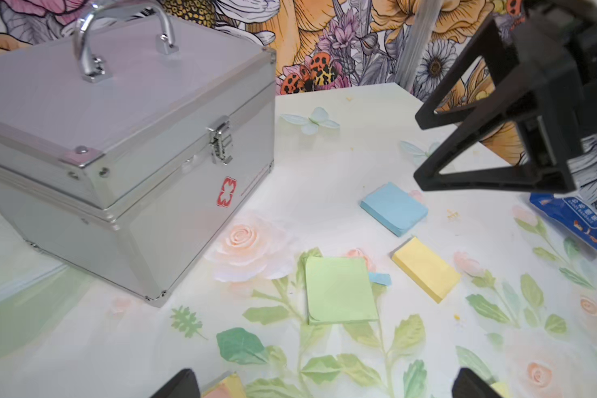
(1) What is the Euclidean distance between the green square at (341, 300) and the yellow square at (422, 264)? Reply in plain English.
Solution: Somewhere around 122 millimeters.
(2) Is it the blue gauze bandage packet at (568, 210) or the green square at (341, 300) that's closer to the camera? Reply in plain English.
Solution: That would be the green square.
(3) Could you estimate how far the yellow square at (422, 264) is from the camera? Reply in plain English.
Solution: It's 357 millimeters away.
